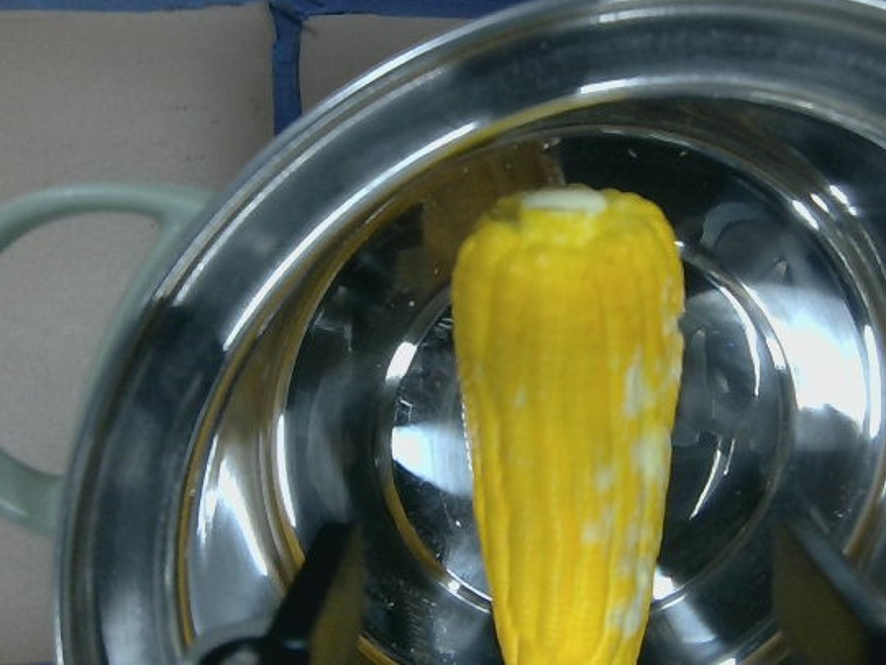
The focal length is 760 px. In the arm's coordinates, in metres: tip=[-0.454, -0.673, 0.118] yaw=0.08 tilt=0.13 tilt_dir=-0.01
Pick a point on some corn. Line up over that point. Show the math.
Corn: at (570, 278)
Spot straight below the gripper: (540, 494)
Offset right in the image ≈ 0.006 m
Offset up in the image ≈ 0.054 m
Image right, in the arm's axes = (cos(yaw), sin(yaw)) = (cos(0.08), sin(0.08)) = (0.997, 0.080)
Image up, in the arm's axes = (-sin(yaw), cos(yaw)) = (-0.080, 0.997)
Move = offset right · image right + offset up · image up = 0.006 · (0.997, 0.080) + 0.054 · (-0.080, 0.997) = (0.002, 0.054) m
Target = tip + move = (-0.454, -0.673) + (0.002, 0.054) = (-0.452, -0.619) m
Length of the move = √(0.002² + 0.054²) = 0.054 m
Lined up to begin with (within 0.02 m)? 0.054 ≥ 0.02, so no
